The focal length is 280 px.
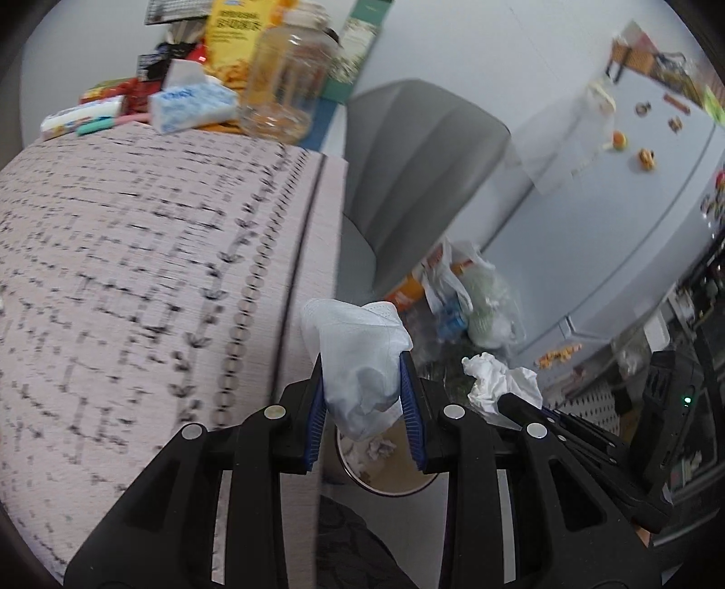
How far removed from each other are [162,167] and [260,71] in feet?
0.63

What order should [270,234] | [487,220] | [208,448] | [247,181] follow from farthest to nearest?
[487,220] → [247,181] → [270,234] → [208,448]

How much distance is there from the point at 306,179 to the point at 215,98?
0.23 meters

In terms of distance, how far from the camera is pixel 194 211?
22.2cm

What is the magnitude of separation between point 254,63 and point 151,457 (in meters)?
0.45

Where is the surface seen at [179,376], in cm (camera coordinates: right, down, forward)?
(-11.2, 5.3, 13.9)

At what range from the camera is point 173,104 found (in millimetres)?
259

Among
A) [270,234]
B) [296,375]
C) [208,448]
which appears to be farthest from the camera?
[270,234]

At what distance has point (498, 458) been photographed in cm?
6.2

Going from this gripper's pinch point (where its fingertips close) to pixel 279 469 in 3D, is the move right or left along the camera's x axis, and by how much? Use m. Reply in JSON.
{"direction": "left", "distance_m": 0.022}

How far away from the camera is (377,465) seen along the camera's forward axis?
625 mm

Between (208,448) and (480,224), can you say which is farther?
(480,224)

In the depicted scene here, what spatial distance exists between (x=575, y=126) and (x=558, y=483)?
109.7 cm

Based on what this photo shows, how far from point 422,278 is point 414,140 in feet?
1.76

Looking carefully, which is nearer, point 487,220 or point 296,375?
point 296,375

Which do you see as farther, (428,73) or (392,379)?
(428,73)

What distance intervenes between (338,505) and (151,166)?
0.49 m

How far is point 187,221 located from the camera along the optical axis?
8.38 inches

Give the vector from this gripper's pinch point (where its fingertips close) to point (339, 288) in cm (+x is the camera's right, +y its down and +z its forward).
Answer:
(-4.9, -4.0, 49.5)

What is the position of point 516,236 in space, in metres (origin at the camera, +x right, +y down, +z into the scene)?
(0.589, -0.204, 0.930)

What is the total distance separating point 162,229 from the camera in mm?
197

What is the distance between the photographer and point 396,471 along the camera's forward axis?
575 mm

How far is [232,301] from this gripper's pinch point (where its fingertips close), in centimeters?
11.1

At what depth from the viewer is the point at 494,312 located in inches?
32.19

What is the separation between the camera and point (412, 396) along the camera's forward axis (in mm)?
89

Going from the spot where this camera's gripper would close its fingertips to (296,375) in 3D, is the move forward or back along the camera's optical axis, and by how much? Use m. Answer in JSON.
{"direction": "forward", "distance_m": 0.042}

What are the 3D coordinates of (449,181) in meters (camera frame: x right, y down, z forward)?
(0.173, -0.217, 0.504)
